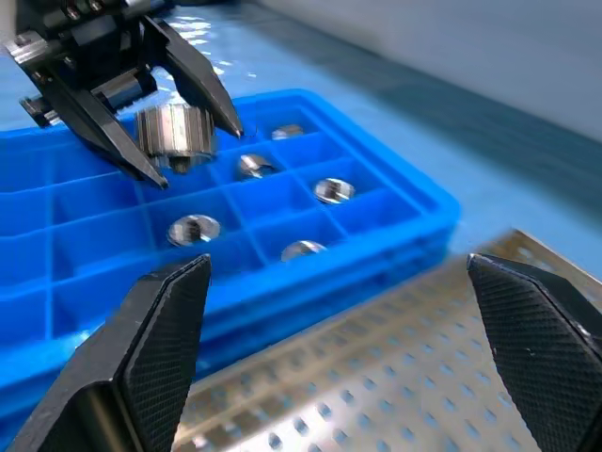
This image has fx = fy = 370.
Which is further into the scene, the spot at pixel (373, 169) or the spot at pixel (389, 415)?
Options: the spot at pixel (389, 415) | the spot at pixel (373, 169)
the spot at pixel (373, 169)
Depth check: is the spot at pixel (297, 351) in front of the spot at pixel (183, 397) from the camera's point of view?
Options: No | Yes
No
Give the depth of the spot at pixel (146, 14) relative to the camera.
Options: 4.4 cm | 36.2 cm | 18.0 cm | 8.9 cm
18.0 cm
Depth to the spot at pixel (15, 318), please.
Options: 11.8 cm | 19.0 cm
19.0 cm
